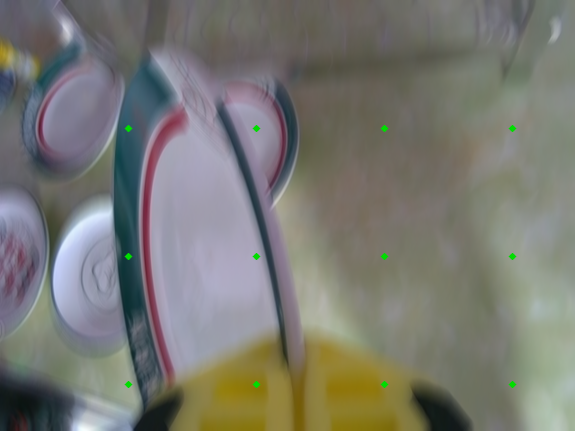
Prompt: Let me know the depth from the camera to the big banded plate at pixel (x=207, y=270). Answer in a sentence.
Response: The camera is 16.4 cm from the big banded plate at pixel (x=207, y=270).

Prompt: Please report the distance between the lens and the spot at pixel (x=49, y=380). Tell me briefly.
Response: Estimated at 45.3 cm.

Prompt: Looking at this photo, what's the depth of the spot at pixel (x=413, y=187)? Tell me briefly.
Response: Looks like 32.7 cm.

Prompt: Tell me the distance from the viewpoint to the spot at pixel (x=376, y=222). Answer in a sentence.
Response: It's about 33.5 cm away.

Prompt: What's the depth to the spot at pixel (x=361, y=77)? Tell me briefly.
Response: Depth: 36.3 cm.

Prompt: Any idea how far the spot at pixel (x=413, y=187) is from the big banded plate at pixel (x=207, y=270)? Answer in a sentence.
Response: I get 23.0 cm.

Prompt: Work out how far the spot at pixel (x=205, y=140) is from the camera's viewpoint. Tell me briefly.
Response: 13.2 cm, roughly.

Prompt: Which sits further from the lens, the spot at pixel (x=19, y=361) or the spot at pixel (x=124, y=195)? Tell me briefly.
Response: Probably the spot at pixel (x=19, y=361).

